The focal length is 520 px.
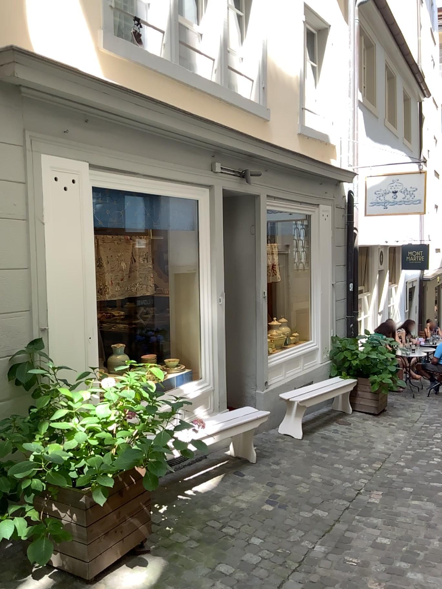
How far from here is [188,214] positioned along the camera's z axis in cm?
487

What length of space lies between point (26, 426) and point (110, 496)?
2.03 ft

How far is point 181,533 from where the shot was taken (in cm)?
339

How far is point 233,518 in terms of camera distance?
12.1 ft

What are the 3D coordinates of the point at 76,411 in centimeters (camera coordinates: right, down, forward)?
(-78, 64, 279)

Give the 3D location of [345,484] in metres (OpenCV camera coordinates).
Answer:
(1.06, 1.63, 4.44)

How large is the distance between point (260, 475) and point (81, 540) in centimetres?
213

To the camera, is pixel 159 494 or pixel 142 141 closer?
pixel 159 494

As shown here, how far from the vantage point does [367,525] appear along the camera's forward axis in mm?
3684

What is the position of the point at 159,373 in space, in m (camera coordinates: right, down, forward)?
(-0.38, 0.49, 3.19)

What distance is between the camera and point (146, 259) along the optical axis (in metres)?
4.82

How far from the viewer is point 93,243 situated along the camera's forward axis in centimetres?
385

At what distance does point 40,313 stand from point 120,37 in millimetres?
2167

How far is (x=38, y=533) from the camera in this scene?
8.59 ft

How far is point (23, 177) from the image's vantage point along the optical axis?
10.5ft

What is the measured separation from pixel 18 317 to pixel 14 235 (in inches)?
20.2

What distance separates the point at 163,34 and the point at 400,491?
174 inches

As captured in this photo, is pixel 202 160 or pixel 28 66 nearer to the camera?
pixel 28 66

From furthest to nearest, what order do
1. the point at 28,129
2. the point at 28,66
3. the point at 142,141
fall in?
the point at 142,141 → the point at 28,129 → the point at 28,66

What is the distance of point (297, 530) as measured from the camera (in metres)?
3.57

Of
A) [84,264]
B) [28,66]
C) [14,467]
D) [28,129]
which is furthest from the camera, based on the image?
[84,264]

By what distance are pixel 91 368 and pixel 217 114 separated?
105 inches
